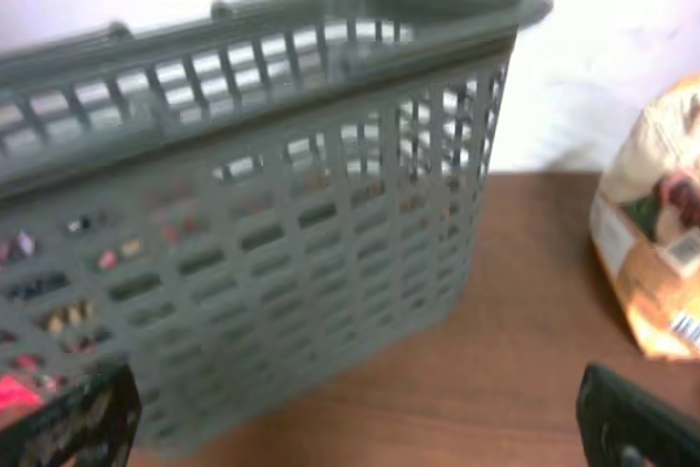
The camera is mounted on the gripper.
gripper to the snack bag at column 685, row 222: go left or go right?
right
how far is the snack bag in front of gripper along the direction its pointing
roughly 9in
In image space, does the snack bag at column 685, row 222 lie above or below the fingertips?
above
